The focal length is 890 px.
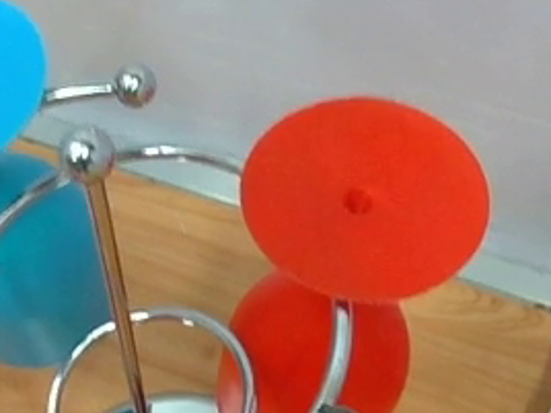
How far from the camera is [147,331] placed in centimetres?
51.7

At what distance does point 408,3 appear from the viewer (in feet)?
1.46

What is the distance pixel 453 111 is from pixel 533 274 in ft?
0.43

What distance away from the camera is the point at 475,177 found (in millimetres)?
288

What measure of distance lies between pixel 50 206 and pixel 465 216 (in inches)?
6.15

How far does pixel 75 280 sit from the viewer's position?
14.46 inches

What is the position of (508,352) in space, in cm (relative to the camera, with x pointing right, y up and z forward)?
(12.9, -8.3, 51.8)

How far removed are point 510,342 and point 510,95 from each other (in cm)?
14.2

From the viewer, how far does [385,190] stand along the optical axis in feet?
0.94

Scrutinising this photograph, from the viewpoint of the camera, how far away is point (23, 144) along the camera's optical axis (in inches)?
23.18

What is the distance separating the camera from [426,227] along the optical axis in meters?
0.28

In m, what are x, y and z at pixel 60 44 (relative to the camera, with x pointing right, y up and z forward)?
(-0.136, 0.102, 0.558)

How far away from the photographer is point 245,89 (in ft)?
1.75

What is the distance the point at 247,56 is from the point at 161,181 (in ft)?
0.38

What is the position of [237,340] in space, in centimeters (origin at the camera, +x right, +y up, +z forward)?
(-1.6, -5.2, 34.5)

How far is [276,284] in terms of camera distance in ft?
1.19

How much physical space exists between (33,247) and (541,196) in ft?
0.98
